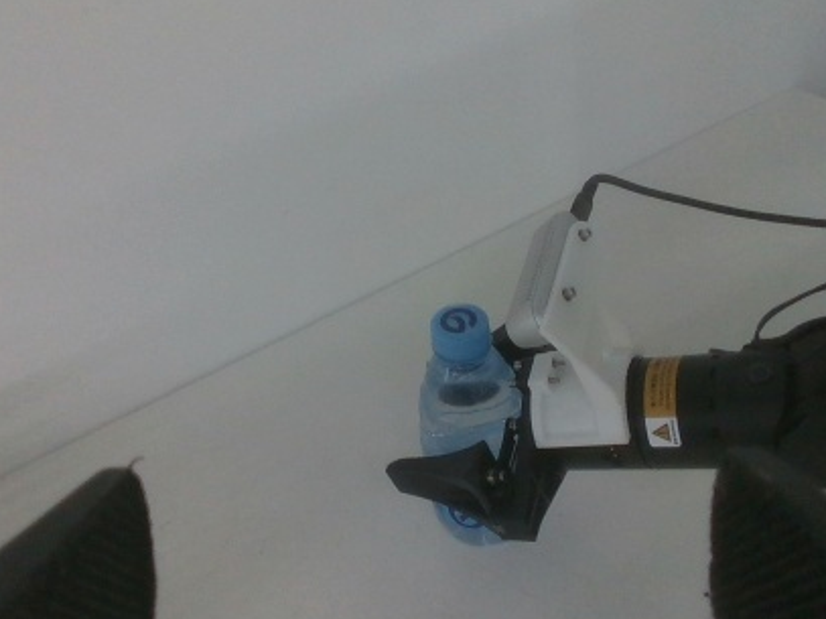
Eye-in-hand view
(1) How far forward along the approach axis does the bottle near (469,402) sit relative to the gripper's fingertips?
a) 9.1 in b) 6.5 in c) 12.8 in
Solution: c
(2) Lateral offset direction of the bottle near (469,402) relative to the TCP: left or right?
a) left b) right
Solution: b
